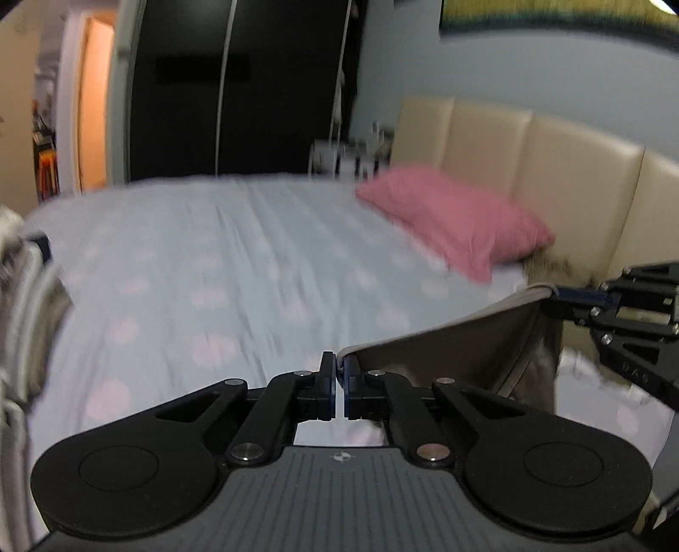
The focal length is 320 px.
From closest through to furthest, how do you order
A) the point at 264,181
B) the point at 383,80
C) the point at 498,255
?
the point at 498,255 → the point at 264,181 → the point at 383,80

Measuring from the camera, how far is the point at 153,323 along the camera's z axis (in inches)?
18.89

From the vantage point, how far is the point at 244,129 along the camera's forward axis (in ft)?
7.277

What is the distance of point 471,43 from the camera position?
3.819 feet

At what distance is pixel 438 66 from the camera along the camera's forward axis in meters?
1.443

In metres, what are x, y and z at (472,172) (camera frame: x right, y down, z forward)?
(0.583, -0.484, 1.260)

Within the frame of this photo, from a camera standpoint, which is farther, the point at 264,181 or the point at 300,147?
the point at 300,147

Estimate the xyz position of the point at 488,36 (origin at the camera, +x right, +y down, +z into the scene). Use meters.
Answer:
(0.707, -1.178, 1.051)

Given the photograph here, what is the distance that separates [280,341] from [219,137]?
2.244m

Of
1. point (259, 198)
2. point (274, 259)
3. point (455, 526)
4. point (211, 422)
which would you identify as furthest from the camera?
point (259, 198)

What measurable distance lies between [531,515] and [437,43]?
6.641 ft

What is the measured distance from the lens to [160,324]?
48.3cm

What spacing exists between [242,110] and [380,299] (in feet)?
7.160

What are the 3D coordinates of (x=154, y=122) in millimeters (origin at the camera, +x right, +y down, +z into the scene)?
(-1441, -1226, 1897)

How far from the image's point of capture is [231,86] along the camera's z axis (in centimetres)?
198.8

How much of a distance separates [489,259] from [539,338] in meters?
0.663

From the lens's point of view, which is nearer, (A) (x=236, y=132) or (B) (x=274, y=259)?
(B) (x=274, y=259)

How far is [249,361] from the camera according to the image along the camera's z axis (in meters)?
0.451

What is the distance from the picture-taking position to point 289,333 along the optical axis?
0.526 m

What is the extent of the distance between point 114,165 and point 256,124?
120.7 centimetres

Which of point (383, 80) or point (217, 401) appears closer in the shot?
point (217, 401)

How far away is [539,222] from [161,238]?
1219 millimetres

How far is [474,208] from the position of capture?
3.059ft
